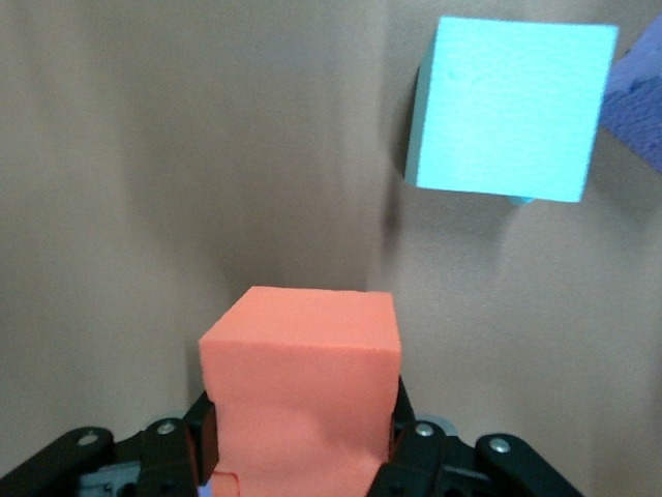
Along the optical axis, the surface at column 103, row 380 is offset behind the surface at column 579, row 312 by 1.5 in.
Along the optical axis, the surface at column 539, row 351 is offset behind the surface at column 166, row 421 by 4.0 in.
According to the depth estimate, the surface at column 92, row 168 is 8.8 in from the camera.
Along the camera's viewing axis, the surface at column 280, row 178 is 8.4 in out.
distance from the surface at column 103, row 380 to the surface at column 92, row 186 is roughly 4.7 in
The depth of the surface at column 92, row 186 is 8.9 in.
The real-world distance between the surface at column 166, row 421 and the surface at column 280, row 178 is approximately 5.3 in.
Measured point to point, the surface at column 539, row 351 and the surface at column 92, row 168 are 10.5 in apart.
